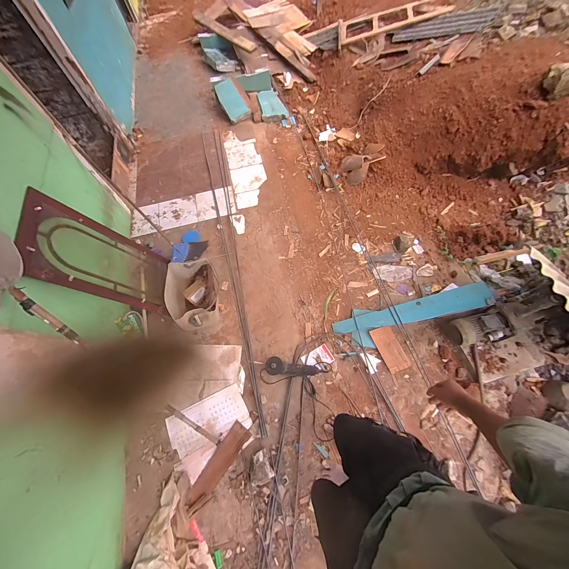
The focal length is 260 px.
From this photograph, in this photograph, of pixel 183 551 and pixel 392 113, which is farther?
pixel 392 113

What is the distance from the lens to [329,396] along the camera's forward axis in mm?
1412

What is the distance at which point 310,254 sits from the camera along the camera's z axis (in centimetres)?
185.9

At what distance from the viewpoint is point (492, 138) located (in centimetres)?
176.4

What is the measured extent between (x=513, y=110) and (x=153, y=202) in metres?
2.665

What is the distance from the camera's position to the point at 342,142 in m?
2.287

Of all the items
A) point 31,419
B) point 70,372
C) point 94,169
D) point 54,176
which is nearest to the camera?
point 31,419

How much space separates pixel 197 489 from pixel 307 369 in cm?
75.2

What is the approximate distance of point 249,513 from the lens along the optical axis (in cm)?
118.6

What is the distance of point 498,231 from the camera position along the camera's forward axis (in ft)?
5.944

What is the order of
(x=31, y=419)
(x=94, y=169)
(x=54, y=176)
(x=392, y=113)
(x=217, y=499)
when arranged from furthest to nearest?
(x=392, y=113) → (x=94, y=169) → (x=54, y=176) → (x=217, y=499) → (x=31, y=419)

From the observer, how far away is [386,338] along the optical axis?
154.2 centimetres

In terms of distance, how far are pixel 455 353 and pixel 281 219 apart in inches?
56.86

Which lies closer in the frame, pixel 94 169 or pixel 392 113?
pixel 94 169

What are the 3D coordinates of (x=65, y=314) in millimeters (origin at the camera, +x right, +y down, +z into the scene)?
(-968, 134, 1152)

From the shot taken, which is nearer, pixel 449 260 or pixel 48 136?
pixel 48 136

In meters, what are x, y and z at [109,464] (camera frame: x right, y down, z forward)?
(-0.769, 0.794, 1.149)

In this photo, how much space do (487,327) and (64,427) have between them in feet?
6.375

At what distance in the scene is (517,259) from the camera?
1845mm

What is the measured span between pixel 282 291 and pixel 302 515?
3.768 feet

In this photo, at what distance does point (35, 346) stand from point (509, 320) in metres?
2.090

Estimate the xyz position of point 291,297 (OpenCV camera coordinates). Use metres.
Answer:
(0.046, 0.088, 1.714)

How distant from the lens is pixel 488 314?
1351mm
